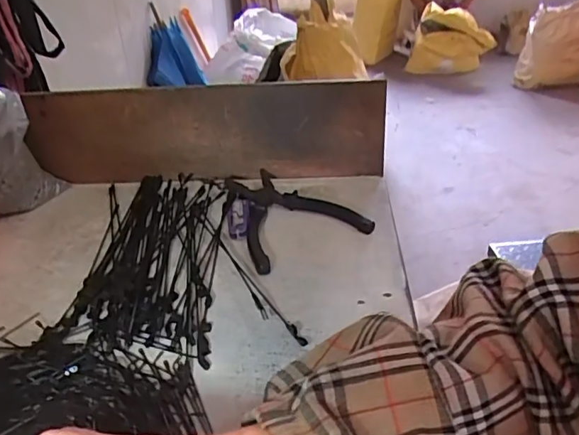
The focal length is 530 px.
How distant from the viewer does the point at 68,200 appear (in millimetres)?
617

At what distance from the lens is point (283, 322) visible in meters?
0.417

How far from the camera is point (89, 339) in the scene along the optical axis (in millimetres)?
411

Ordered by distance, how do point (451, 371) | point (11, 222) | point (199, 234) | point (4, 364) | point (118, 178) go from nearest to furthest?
point (451, 371), point (4, 364), point (199, 234), point (11, 222), point (118, 178)

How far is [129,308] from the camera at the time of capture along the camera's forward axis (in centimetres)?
43.9

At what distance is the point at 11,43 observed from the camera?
2.541ft

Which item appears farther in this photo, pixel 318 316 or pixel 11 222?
pixel 11 222

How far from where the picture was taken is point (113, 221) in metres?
0.556

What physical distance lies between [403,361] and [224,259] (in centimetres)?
26.3

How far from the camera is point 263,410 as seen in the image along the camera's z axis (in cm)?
25.0

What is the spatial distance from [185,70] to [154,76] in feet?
0.537

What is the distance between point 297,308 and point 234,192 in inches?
7.91

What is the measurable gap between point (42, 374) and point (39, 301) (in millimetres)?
108

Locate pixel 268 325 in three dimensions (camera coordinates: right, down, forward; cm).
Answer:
(-1.6, 8.4, 41.7)

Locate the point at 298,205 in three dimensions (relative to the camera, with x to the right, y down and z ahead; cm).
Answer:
(0.9, -1.3, 56.0)

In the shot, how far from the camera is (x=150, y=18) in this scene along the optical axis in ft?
5.698

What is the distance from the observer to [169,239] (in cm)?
52.6

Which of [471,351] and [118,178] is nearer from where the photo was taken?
[471,351]

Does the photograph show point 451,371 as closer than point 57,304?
Yes

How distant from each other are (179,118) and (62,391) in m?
0.339

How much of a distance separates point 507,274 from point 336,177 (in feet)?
1.097

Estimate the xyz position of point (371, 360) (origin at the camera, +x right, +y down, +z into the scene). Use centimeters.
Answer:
(4.0, 6.9, 25.7)

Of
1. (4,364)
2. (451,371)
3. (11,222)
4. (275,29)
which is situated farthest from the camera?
(275,29)
